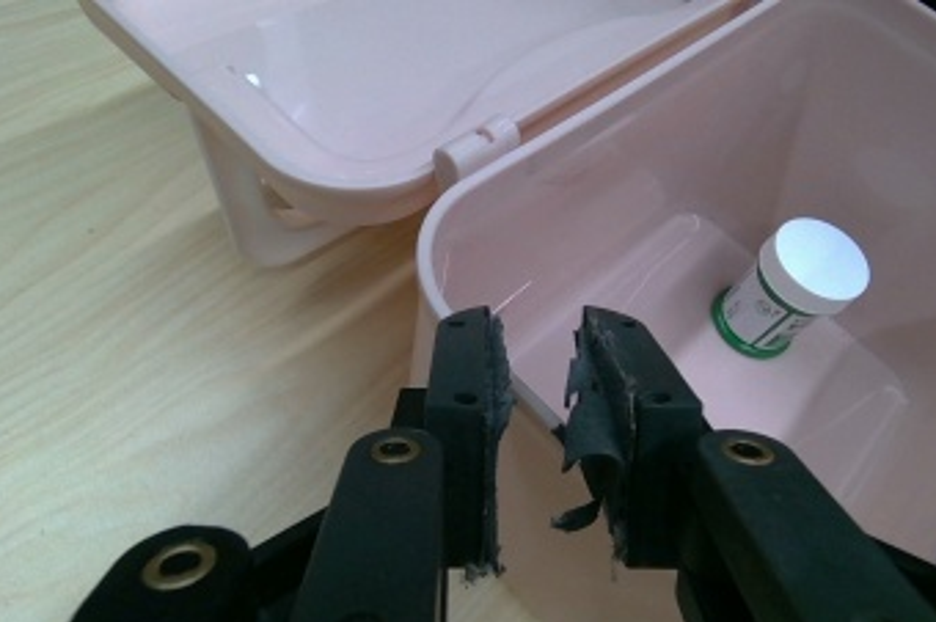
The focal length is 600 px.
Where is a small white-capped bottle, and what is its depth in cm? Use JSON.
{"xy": [805, 279], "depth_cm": 23.0}
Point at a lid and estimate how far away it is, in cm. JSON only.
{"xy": [334, 86], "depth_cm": 18.7}
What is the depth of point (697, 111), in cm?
20.6
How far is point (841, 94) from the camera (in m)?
0.234
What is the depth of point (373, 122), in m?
0.179
